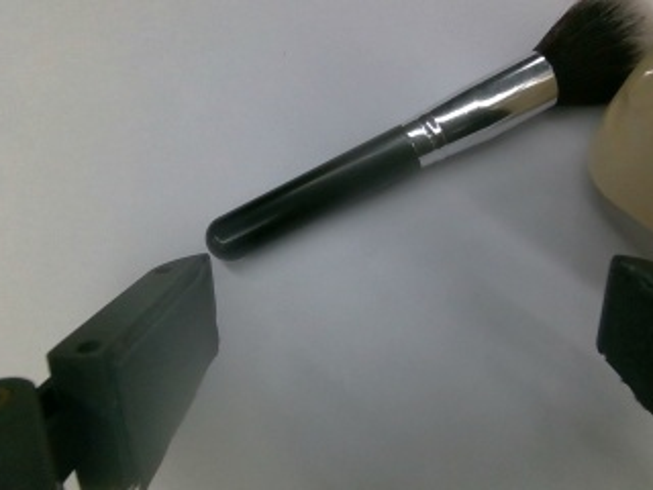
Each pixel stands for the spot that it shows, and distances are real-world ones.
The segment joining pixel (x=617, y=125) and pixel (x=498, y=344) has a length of 2.9 inches.
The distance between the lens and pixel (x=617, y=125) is 4.4 inches.
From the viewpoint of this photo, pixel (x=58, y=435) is 2.6 inches away.
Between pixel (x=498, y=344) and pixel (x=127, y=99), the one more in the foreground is pixel (x=498, y=344).
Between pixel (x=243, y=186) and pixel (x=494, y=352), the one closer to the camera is pixel (x=494, y=352).
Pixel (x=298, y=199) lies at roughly 6.0 inches from the camera.
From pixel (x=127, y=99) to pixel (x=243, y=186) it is 2.7 inches.
